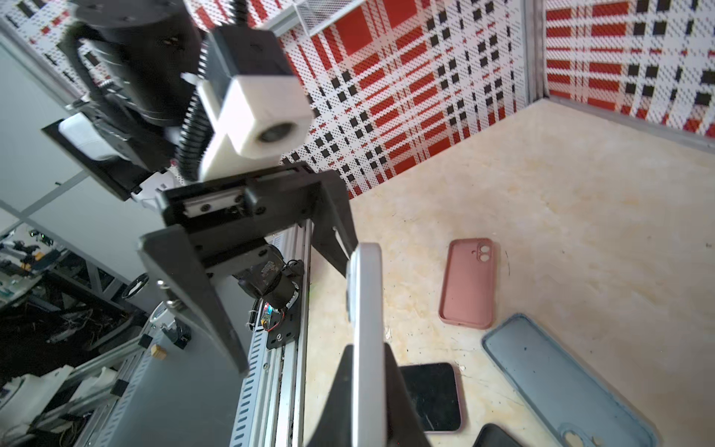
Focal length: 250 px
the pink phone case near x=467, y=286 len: 147 millimeters.
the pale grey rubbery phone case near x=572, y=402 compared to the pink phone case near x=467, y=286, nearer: The pale grey rubbery phone case.
